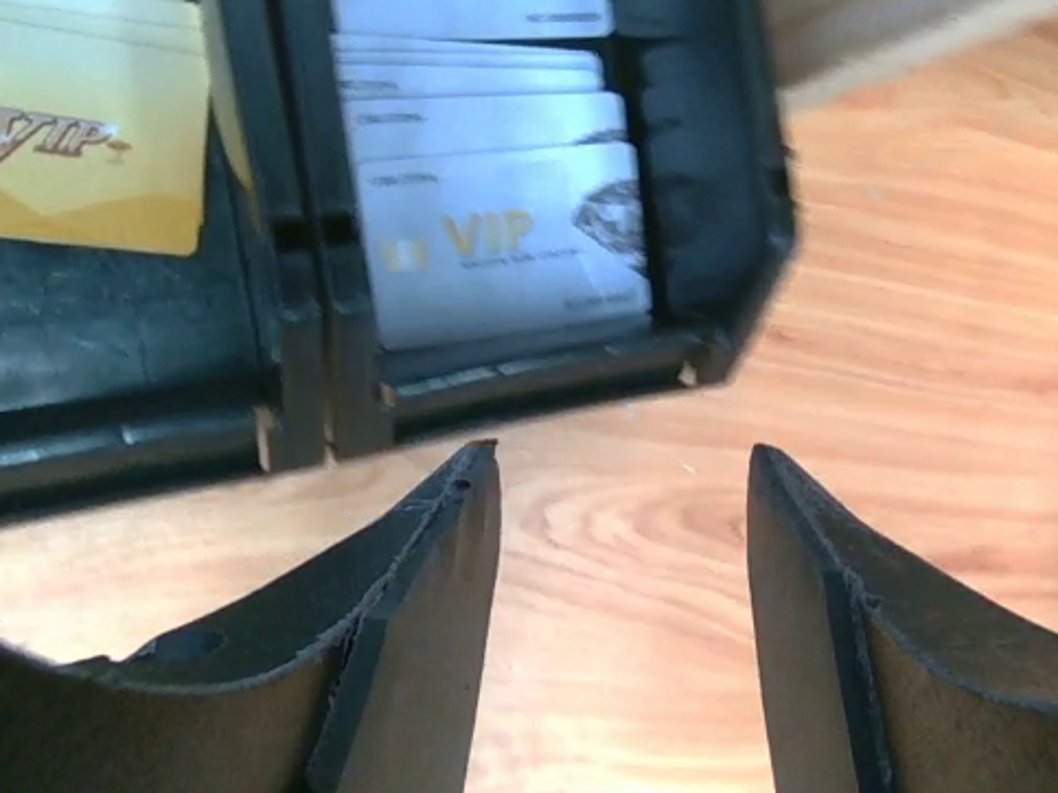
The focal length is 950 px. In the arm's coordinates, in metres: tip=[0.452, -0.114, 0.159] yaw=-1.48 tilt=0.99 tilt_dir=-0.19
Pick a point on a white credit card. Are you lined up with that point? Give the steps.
White credit card: pixel (500, 231)
Going straight down, the gripper lands at: (429, 427)
Error right in the image ≈ 0.018 m
Error up in the image ≈ 0.059 m
Image right, in the arm's axes = (cos(yaw), sin(yaw)) = (cos(-1.48), sin(-1.48)) = (0.091, -0.996)
Image up, in the arm's axes = (-sin(yaw), cos(yaw)) = (0.996, 0.091)
Move = error right × image right + error up × image up = 0.018 × (0.091, -0.996) + 0.059 × (0.996, 0.091) = (0.060, -0.013) m
Target = tip + move = (0.452, -0.114) + (0.060, -0.013) = (0.512, -0.127) m
Length of the move = √(0.060² + (-0.013)²) = 0.061 m
Lined up (within 0.02 m)? 0.061 ≥ 0.02, so no
